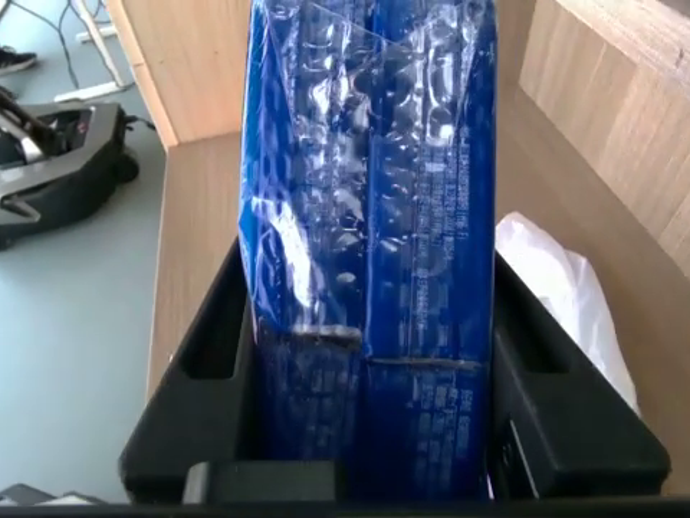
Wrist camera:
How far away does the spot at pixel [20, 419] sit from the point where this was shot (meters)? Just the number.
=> 1.213
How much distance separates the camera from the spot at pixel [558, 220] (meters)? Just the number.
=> 0.486
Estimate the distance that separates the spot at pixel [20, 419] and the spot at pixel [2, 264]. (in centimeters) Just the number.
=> 66.3
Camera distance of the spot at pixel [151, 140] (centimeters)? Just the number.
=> 197.2
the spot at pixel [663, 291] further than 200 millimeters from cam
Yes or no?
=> yes
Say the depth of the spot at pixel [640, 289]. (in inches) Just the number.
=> 17.5
